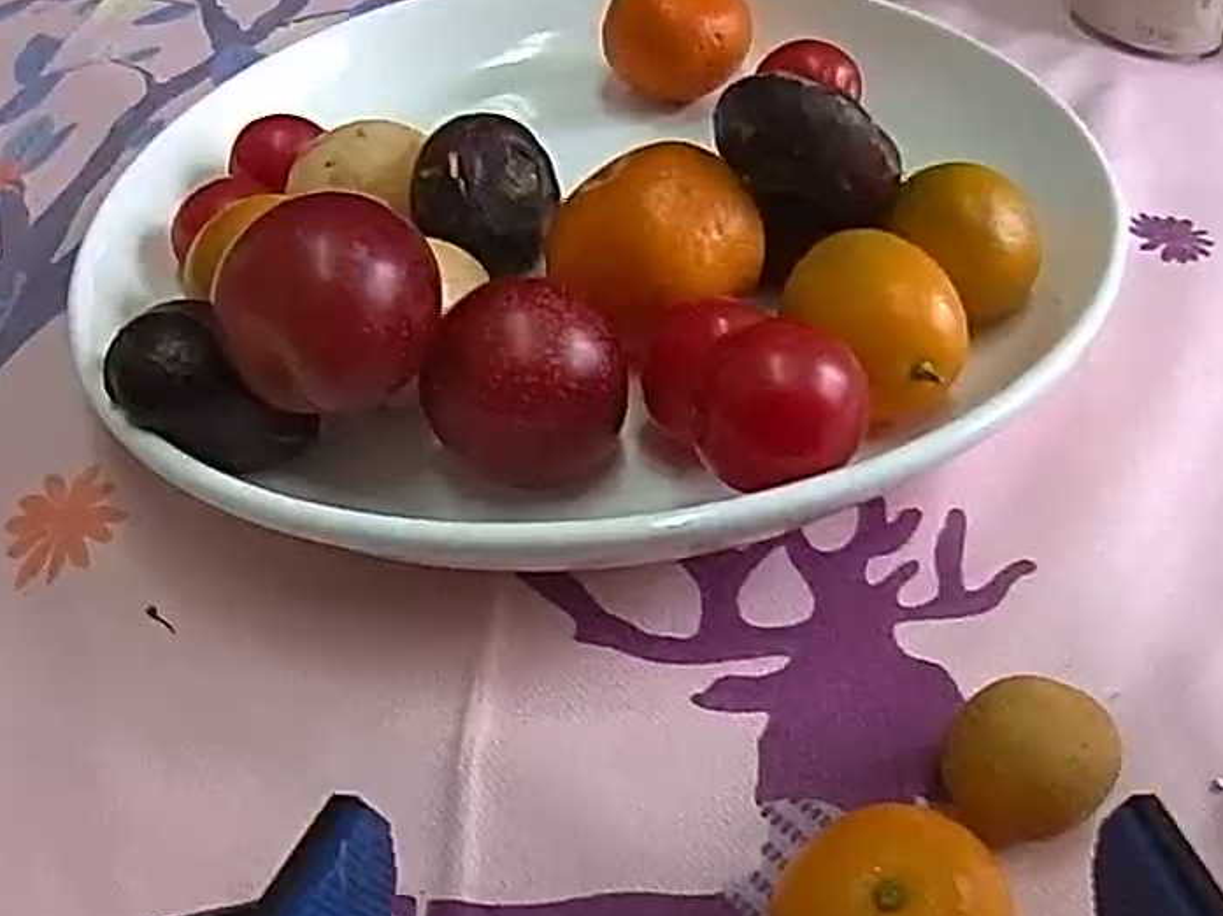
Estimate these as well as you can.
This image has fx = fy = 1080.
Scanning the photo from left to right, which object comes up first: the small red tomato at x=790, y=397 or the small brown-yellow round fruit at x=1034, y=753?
The small red tomato.
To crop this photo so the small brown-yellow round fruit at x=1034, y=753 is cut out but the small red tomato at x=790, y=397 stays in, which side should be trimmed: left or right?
Right.
